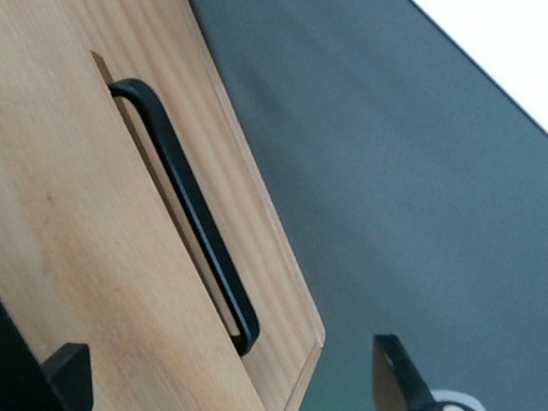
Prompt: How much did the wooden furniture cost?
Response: I can't tell its price from a photo.

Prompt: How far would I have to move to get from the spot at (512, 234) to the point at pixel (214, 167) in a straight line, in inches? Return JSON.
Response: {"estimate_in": 8.0}

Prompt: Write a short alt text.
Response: A tilted close-up of wooden furniture beside a plain blue-grey surface.

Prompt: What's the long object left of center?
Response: A black handle

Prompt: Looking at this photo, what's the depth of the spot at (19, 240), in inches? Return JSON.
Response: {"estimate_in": 5.6}

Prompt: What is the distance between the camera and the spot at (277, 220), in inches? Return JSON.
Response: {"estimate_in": 15.4}

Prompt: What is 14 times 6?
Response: 14 times 6 is 84.

